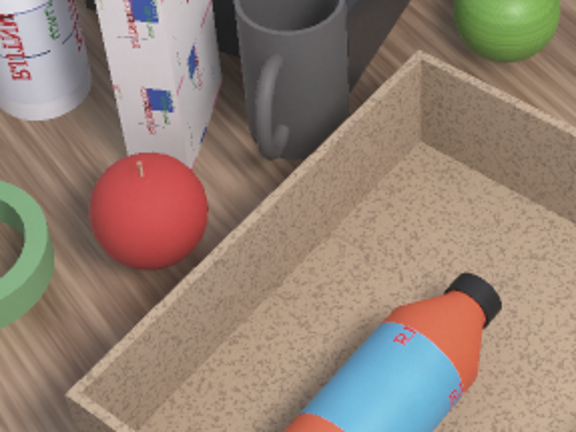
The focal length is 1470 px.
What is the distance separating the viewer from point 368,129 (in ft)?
2.804

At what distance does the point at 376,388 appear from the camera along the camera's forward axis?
741mm

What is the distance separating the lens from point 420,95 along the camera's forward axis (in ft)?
2.922

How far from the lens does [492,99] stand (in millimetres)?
848

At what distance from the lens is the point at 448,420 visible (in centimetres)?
79.3

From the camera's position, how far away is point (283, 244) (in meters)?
0.837

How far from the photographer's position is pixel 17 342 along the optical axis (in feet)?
2.776

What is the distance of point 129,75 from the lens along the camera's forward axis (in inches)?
33.71
